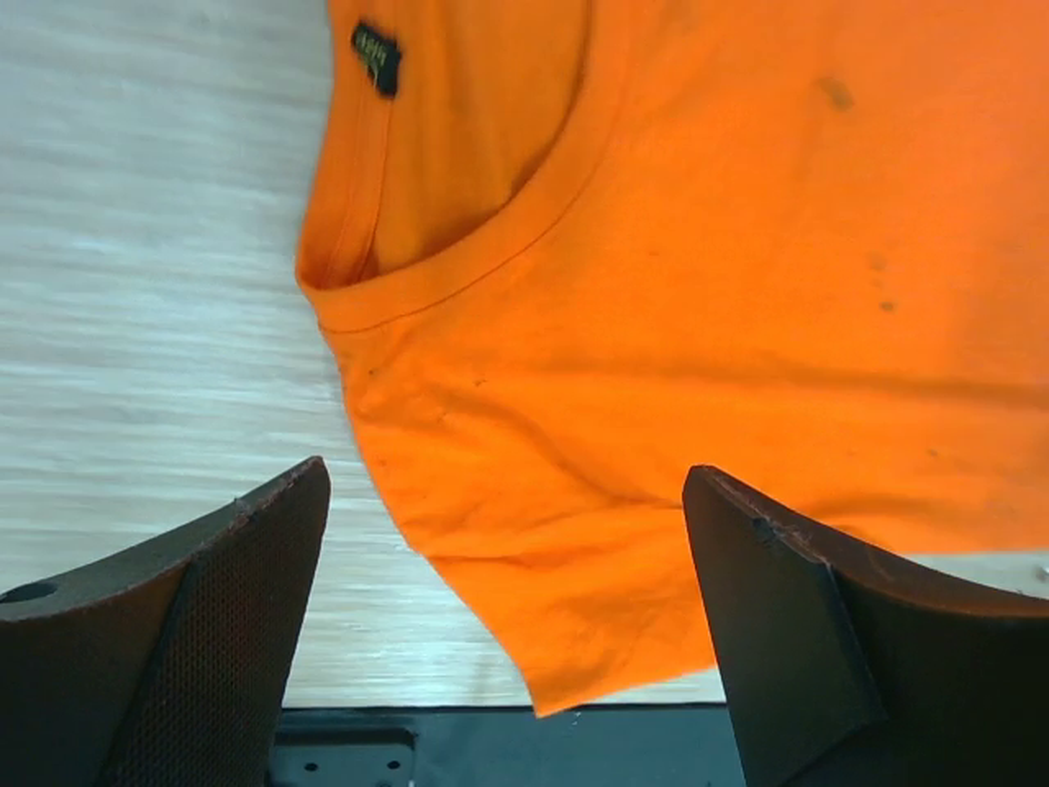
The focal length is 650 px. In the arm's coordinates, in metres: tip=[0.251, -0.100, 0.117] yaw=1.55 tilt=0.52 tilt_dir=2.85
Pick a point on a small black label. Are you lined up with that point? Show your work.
Small black label: at (377, 50)
Spot straight below the gripper: (473, 344)
Error right in the picture ≈ -0.028 m
Error up in the picture ≈ 0.098 m
Picture right, in the arm's axes = (cos(yaw), sin(yaw)) = (cos(1.55), sin(1.55)) = (0.021, 1.000)
Picture up, in the arm's axes = (-sin(yaw), cos(yaw)) = (-1.000, 0.021)
Move = error right × picture right + error up × picture up = -0.028 × (0.021, 1.000) + 0.098 × (-1.000, 0.021) = (-0.099, -0.026) m
Goal = tip + move = (0.251, -0.100) + (-0.099, -0.026) = (0.152, -0.126) m
Length of the move = √((-0.099)² + (-0.026)²) = 0.102 m
Lined up (within 0.02 m)? 0.102 ≥ 0.02, so no
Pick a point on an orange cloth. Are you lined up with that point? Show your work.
Orange cloth: at (640, 241)
Spot straight below the gripper: (473, 344)
Error right in the picture ≈ 0.063 m
Error up in the picture ≈ 0.037 m
Picture right, in the arm's axes = (cos(yaw), sin(yaw)) = (cos(1.55), sin(1.55)) = (0.021, 1.000)
Picture up, in the arm's axes = (-sin(yaw), cos(yaw)) = (-1.000, 0.021)
Move = error right × picture right + error up × picture up = 0.063 × (0.021, 1.000) + 0.037 × (-1.000, 0.021) = (-0.036, 0.064) m
Goal = tip + move = (0.251, -0.100) + (-0.036, 0.064) = (0.215, -0.036) m
Length of the move = √((-0.036)² + 0.064²) = 0.073 m
Lined up (within 0.02 m)? 0.073 ≥ 0.02, so no
